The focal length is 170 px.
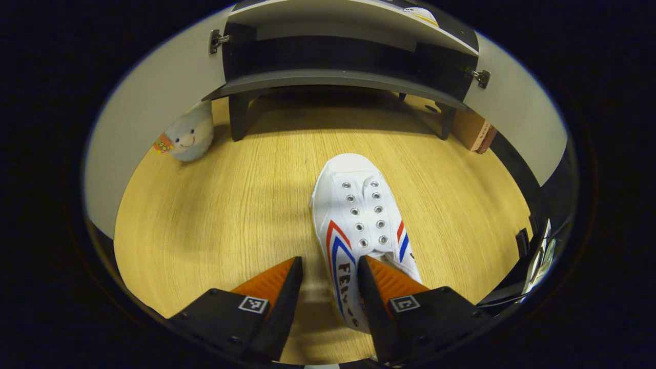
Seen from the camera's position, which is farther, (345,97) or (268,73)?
(345,97)

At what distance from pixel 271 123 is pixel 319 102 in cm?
14.8

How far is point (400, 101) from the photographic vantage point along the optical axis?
1.404 ft

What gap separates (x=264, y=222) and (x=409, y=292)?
0.530 ft

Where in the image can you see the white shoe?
[359,220]

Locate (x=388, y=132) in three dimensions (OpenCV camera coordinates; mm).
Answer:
(123, -123, 299)

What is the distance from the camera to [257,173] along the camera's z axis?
0.212 meters

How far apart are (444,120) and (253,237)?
0.435 m

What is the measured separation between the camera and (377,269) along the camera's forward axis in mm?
112

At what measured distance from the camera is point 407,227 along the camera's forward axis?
0.182 m

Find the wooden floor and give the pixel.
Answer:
[216, 205]

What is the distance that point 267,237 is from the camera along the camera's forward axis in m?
0.163

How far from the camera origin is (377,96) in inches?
16.77

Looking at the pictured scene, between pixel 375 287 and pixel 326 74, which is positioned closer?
pixel 375 287

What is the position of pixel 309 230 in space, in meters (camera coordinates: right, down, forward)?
(-0.020, 0.055, 0.171)

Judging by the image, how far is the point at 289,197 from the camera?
192mm

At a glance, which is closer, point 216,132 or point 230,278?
point 230,278

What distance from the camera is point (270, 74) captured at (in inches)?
7.27

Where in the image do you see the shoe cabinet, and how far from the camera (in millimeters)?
(338,80), 183 millimeters

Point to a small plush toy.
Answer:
[189, 136]

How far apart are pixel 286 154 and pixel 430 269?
10.63 inches
